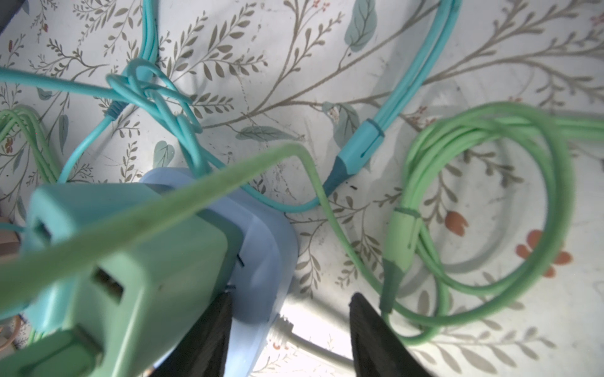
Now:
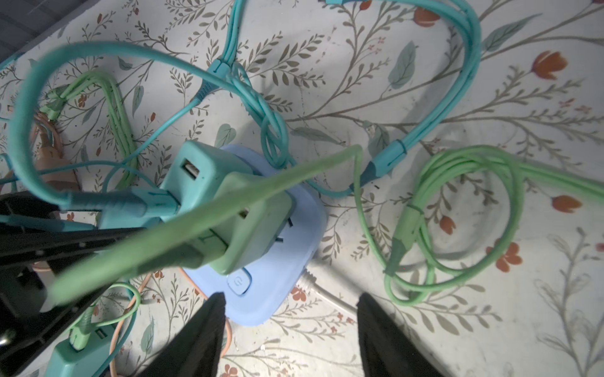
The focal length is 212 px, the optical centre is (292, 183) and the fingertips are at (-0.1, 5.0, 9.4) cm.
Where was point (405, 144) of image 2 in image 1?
[379, 124]
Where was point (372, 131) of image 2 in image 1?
[335, 114]
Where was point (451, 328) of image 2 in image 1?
[485, 365]
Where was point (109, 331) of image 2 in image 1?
out of view
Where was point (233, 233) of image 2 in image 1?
[103, 330]
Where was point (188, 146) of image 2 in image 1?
[38, 198]
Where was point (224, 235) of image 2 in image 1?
[96, 335]
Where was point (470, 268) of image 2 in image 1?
[498, 282]
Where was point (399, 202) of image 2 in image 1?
[386, 202]
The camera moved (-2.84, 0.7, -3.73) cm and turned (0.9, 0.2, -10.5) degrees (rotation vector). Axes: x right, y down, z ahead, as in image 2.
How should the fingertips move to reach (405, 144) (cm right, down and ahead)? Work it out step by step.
Same point in image 1: (379, 124)
Lens distortion: small
With the camera's turn undone = (379, 124) rotated by (-0.9, -0.2, 10.5) degrees = (387, 144)
Disparity in x = 387 − 405 = -18 px
Pixels from centre = 387 − 292 = 95 px
Depth = (focal length × move right − pixels from centre × move ahead) ÷ disparity = (212 × (-2.84) − 95 × (-3.73)) ÷ (-18) = (-602.08 − (-354.35)) ÷ (-18) = -247.73 ÷ (-18) = 13.8 cm
Right of the camera = (x − centre x) × depth ÷ focal length = (405 − 292) × 13.8 ÷ 212 = 7.4 cm
Down from the camera = (y − centre y) × depth ÷ focal length = (144 − 183) × 13.8 ÷ 212 = -2.5 cm
Offset = (right, down, depth) − fingertips = (7.4, -2.5, 13.8) − (-0.1, 5.0, 9.4) = (7.5, -7.5, 4.4) cm
Between the fingers? no
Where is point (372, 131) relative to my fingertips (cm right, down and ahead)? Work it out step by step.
Same point in image 1: (335, 114)
Lens distortion: small
With the camera's turn undone = (335, 114) rotated by (-0.9, -0.2, 10.5) degrees = (346, 127)
Disparity in x = 346 − 372 = -26 px
Pixels from centre = 346 − 292 = 54 px
Depth = (focal length × move right − pixels from centre × move ahead) ÷ disparity = (212 × (-2.84) − 54 × (-3.73)) ÷ (-26) = (-602.08 − (-201.42)) ÷ (-26) = -400.66 ÷ (-26) = 15.4 cm
Right of the camera ≈ 5.8 cm
Down from the camera ≈ -3.6 cm
Offset = (right, down, depth) − fingertips = (5.8, -3.6, 15.4) − (-0.1, 5.0, 9.4) = (5.9, -8.6, 6.0) cm
Between the fingers? no
